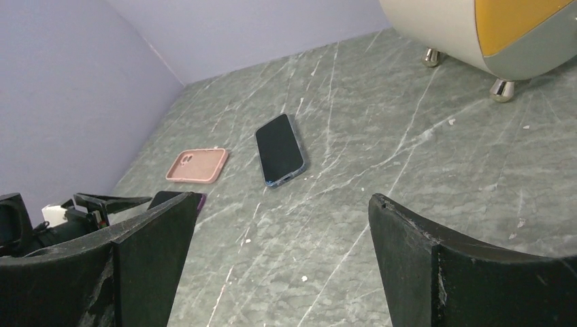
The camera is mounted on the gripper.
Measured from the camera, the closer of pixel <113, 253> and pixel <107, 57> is pixel <113, 253>.
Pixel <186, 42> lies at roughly 79.7 cm from the camera.
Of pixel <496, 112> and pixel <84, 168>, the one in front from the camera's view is pixel <496, 112>.
